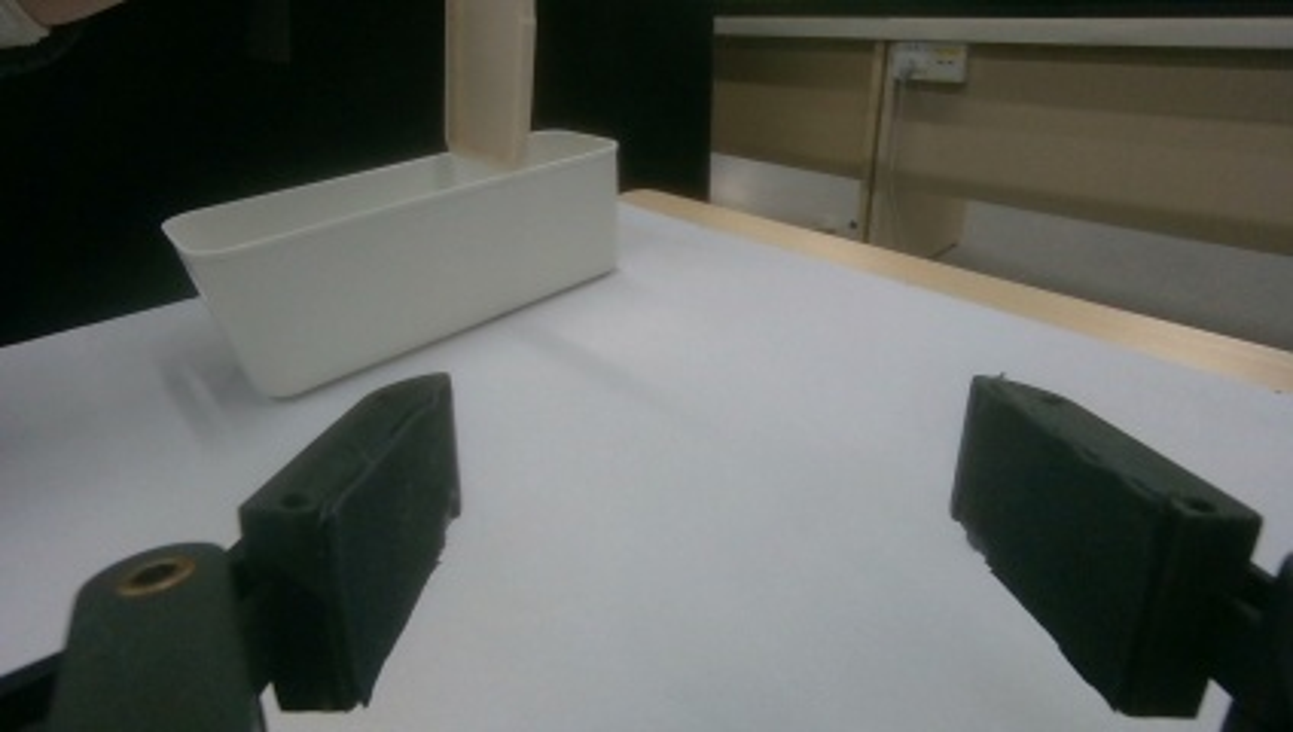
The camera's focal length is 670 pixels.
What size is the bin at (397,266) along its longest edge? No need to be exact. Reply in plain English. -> It comes to about 26 centimetres.
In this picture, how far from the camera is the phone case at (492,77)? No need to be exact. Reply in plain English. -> Roughly 42 centimetres.
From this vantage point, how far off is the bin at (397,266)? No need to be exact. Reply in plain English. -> Estimated at 39 centimetres.
